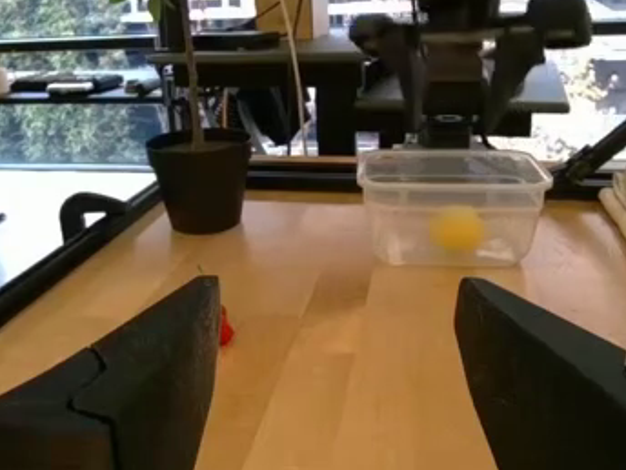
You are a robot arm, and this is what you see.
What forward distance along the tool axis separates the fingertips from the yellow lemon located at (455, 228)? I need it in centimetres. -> about 39.6cm
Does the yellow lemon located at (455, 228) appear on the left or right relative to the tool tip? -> right
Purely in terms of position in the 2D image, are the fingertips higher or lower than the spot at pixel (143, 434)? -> higher
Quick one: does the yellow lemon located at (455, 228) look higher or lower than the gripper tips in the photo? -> higher
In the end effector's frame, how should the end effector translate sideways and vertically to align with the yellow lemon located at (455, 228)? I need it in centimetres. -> 13.9cm to the right and 15.0cm down
